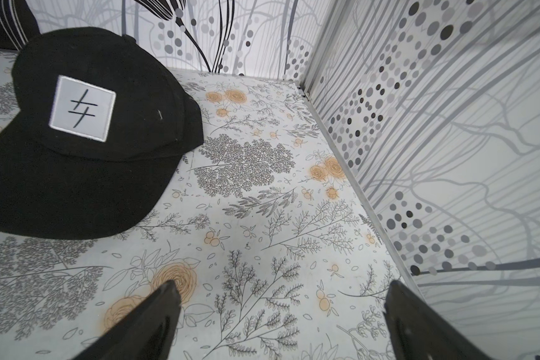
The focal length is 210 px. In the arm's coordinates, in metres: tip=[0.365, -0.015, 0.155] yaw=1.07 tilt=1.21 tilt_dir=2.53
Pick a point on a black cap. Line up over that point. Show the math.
Black cap: at (80, 164)
Going straight down, the gripper lands at: (238, 335)
Gap right in the image ≈ -0.186 m
Gap up in the image ≈ 0.121 m
Image right, in the arm's axes = (cos(yaw), sin(yaw)) = (cos(1.07), sin(1.07)) = (0.480, 0.877)
Image up, in the arm's axes = (-sin(yaw), cos(yaw)) = (-0.877, 0.480)
Move = gap right × image right + gap up × image up = -0.186 × (0.480, 0.877) + 0.121 × (-0.877, 0.480) = (-0.195, -0.105) m
Target = tip + move = (0.365, -0.015) + (-0.195, -0.105) = (0.170, -0.120) m
Length of the move = √((-0.195)² + (-0.105)²) = 0.221 m
Lined up to begin with (within 0.02 m)? 0.221 ≥ 0.02, so no
